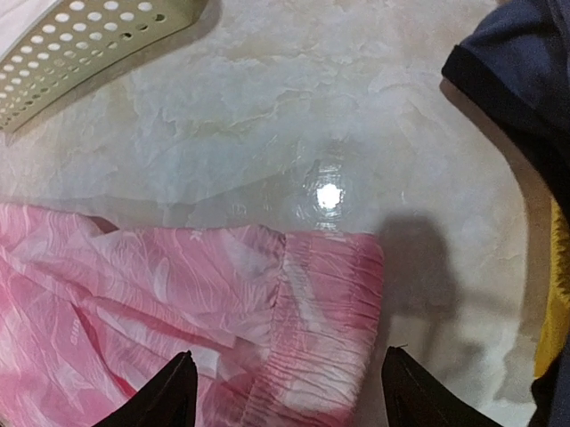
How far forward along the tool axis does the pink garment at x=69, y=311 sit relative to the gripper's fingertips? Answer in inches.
1.7in
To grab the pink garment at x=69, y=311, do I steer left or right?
left
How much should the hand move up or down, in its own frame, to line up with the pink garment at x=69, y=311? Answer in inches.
down by 1.1in
